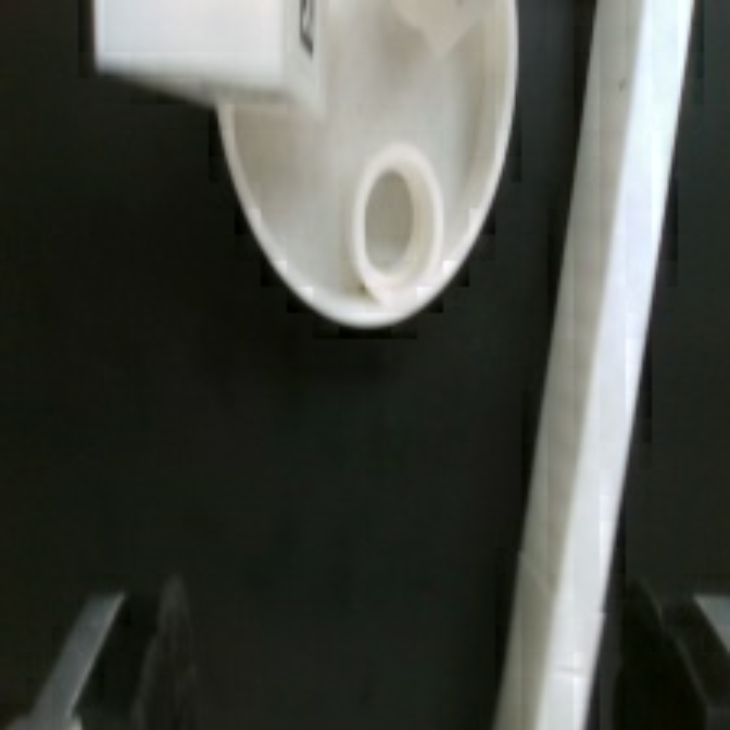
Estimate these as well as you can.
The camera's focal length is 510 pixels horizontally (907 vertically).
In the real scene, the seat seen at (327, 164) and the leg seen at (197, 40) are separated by ninety-one millimetres, point to point.
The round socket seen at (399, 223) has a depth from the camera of one hundred ninety-nine millimetres.
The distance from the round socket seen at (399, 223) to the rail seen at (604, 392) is eighty-six millimetres.
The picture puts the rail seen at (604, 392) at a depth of one hundred ninety-seven millimetres.
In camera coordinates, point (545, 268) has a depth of two hundred twenty-one millimetres.
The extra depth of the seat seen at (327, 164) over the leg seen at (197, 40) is eighty-nine millimetres.
